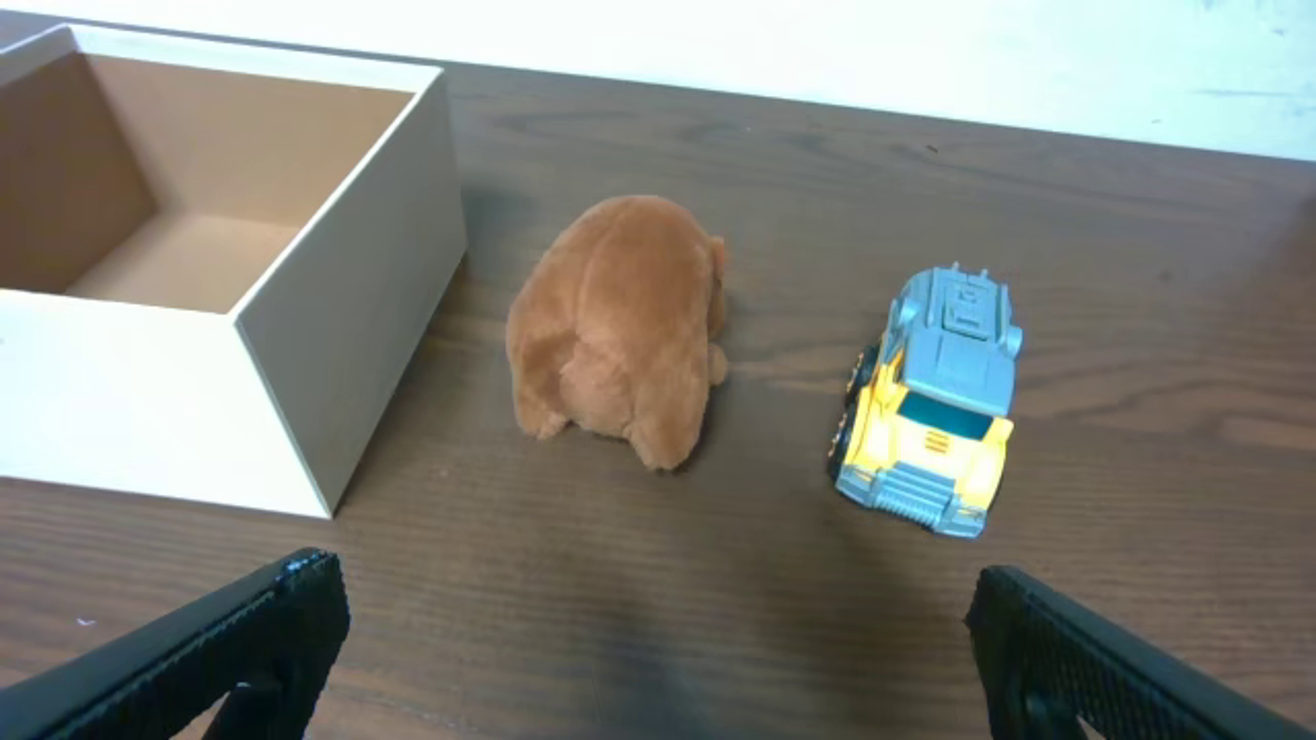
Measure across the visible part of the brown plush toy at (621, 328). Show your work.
True size ~ 9.7 cm
Edge pixels: (594, 431), (657, 197)
Size in the image = sqrt((657 - 594)**2 + (431 - 197)**2) = 242 px
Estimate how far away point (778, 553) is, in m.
0.259
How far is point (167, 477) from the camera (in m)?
0.239
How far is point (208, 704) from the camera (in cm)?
6.9
